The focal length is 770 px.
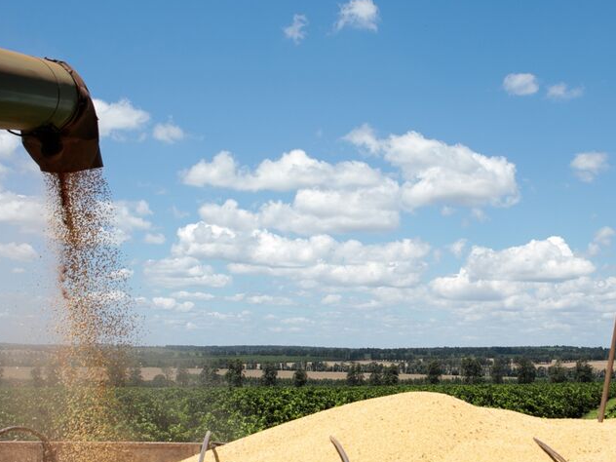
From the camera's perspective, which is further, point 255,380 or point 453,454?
point 255,380

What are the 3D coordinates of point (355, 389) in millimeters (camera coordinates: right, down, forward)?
(2597, 8692, 41362)

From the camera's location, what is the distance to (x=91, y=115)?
4.23m

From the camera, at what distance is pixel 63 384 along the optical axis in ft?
23.8

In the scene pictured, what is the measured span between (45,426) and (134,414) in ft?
12.3

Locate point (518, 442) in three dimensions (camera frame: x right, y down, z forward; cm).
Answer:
(128, 129, 450)

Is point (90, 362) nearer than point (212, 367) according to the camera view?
Yes

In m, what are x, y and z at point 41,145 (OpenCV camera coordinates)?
(-1.40, -0.44, 4.25)

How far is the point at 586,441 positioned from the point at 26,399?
22.4m

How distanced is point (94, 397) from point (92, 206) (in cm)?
220

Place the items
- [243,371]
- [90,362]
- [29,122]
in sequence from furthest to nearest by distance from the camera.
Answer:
[243,371] > [90,362] > [29,122]

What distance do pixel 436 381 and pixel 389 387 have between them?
89.3ft

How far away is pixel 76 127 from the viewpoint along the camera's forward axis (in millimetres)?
4187

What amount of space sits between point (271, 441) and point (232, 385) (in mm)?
38986

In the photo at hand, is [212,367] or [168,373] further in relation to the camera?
[212,367]

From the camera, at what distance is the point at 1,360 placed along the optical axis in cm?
2742

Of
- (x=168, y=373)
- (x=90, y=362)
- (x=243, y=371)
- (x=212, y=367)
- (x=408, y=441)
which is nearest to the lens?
(x=408, y=441)

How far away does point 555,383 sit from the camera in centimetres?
5812

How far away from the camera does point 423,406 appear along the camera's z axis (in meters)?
5.37

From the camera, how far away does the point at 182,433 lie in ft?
51.7

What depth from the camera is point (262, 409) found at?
26.6 metres

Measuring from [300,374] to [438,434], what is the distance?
61.6 meters

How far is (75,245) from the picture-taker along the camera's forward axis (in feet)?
19.1
